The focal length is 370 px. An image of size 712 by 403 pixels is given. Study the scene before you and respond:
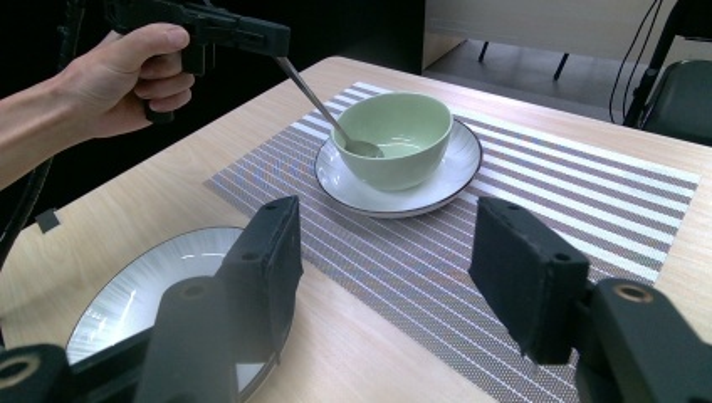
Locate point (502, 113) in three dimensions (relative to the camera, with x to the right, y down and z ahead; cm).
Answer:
(19.3, -11.3, 47.5)

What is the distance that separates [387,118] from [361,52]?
137.8cm

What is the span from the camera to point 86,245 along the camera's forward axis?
0.42m

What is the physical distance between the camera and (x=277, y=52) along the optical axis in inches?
11.90

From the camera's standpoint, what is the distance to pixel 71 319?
35.0cm

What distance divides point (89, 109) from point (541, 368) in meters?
0.40

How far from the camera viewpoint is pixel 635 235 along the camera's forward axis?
31.3 cm

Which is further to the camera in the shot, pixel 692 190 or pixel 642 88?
pixel 642 88

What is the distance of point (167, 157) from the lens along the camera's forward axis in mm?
535

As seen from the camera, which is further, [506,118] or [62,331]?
[506,118]

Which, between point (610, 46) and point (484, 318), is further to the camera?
point (610, 46)

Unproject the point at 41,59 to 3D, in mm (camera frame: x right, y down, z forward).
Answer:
(-831, -372, 958)

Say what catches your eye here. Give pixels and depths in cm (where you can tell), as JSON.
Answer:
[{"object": "metal spoon", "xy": [361, 148]}, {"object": "pale green bowl", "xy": [403, 126], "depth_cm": 42.1}, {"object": "empty dark-rimmed plate", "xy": [126, 294], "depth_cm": 32.2}, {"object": "striped placemat", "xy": [445, 254], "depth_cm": 33.1}, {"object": "white plate", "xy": [457, 172], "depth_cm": 39.2}]

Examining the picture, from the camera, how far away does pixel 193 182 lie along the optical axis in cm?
47.7

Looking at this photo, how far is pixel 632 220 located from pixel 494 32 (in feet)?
4.86

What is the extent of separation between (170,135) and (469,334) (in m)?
1.36

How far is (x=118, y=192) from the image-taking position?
49.1cm

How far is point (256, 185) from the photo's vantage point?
0.45 m
